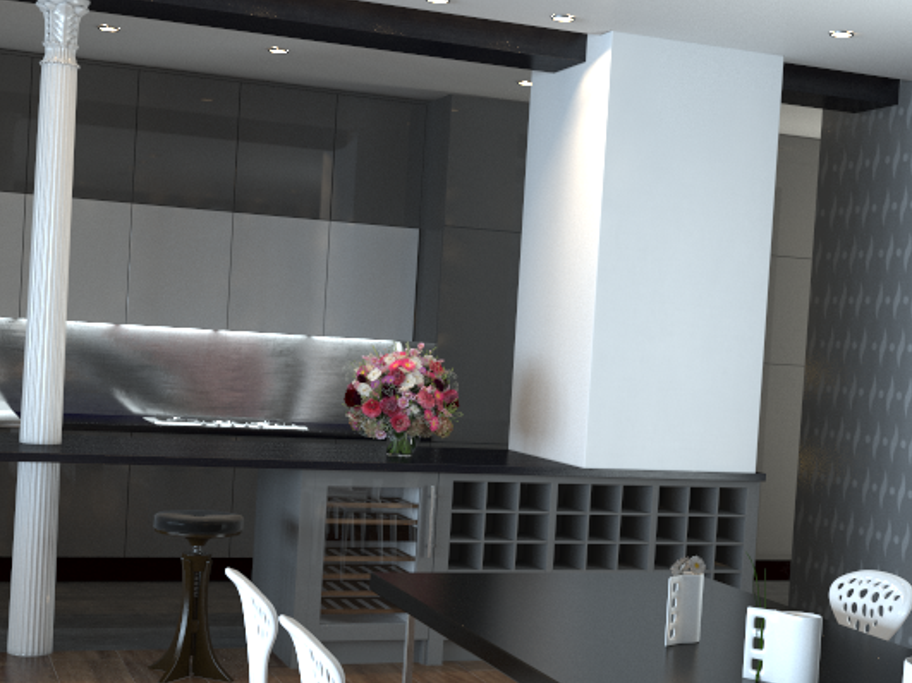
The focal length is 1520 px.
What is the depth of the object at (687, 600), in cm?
415.3
